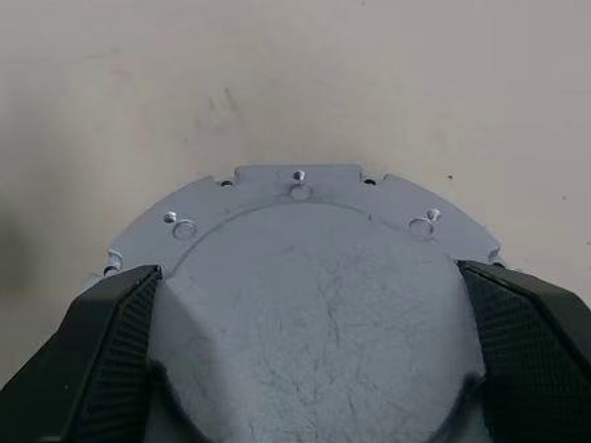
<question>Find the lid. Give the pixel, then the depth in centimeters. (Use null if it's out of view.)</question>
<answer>x=310, y=342, 8.8 centimeters</answer>
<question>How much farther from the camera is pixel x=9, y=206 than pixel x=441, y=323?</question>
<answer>approx. 4.9 centimeters</answer>
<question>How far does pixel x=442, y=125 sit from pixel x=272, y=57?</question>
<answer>approx. 5.9 centimeters</answer>
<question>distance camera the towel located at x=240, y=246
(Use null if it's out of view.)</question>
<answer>null</answer>
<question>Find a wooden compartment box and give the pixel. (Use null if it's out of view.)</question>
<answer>null</answer>
